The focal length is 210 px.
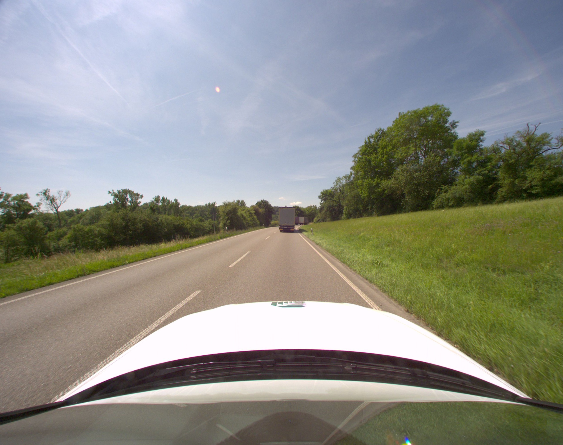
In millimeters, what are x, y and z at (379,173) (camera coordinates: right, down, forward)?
(20169, -10112, 45104)

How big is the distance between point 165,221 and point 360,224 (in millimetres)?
46759

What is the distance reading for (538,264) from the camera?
489 centimetres

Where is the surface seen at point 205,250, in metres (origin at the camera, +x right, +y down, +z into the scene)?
(-4.45, 1.60, 11.66)

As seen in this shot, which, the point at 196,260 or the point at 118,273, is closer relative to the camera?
the point at 118,273

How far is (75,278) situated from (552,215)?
16.0 metres

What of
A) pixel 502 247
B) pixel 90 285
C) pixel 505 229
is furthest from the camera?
pixel 505 229

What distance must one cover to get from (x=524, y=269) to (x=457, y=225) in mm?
6605

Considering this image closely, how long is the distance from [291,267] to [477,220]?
33.4 feet

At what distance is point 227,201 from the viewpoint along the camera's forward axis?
35751mm

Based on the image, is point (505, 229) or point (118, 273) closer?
point (118, 273)

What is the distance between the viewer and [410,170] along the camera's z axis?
106 ft

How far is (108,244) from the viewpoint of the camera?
37710 millimetres

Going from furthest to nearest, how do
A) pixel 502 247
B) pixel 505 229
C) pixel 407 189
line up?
pixel 407 189, pixel 505 229, pixel 502 247

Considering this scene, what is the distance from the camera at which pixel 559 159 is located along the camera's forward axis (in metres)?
18.3

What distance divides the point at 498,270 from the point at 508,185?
25.0 meters

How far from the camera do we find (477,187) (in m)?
24.2

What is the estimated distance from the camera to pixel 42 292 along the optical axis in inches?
191

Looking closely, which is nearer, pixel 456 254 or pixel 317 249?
pixel 456 254

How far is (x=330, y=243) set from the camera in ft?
43.0

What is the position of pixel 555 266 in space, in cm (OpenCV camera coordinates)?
(587, 96, 457)

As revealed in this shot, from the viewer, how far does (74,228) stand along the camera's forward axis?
31.5 meters

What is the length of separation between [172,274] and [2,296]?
10.7ft
